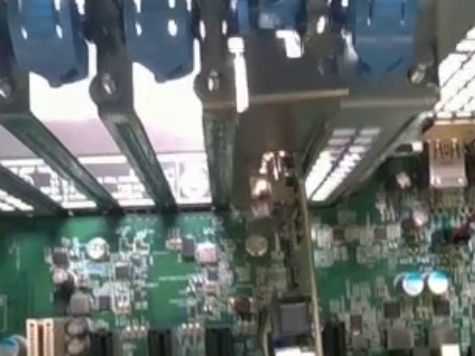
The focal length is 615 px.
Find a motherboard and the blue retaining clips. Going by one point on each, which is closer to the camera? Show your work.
Motherboard: at (158, 293), depth ≈ 22.5 cm
Blue retaining clips: at (49, 19), depth ≈ 10.6 cm
Comparison: 10.6 < 22.5
Answer: blue retaining clips
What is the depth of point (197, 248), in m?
0.23
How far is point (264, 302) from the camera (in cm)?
22.6
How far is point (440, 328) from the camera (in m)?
0.23
